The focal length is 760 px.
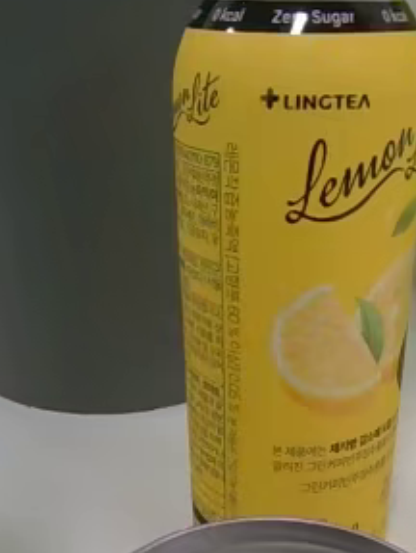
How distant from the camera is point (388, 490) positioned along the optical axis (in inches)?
8.77

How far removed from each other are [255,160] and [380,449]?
0.091 m

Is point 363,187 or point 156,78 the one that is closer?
point 363,187

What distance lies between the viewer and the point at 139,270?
12.35 inches

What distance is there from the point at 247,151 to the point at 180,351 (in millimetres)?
174

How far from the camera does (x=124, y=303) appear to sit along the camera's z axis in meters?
0.319

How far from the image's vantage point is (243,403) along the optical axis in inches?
7.75

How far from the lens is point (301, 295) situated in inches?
7.17

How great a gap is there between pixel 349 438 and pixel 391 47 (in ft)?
0.316

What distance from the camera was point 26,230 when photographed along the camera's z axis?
0.309 meters

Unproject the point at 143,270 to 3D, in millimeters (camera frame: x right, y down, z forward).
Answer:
(-26, -1, 314)

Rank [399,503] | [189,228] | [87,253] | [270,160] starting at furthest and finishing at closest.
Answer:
1. [87,253]
2. [399,503]
3. [189,228]
4. [270,160]

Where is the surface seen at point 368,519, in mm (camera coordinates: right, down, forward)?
(48, 72, 215)

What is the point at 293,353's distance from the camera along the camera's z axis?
0.188 m

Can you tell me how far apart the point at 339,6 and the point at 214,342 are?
0.083m

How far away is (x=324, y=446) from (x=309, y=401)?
0.015m

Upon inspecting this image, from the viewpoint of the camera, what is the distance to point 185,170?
0.190 metres

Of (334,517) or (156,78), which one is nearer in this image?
(334,517)

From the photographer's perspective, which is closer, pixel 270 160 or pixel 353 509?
pixel 270 160

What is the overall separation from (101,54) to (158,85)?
2.2cm

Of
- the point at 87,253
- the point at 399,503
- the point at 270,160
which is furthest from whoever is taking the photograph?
the point at 87,253

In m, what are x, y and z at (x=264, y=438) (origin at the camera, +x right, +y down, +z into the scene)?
(0.015, 0.043, 0.198)

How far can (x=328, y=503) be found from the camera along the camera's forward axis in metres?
0.204
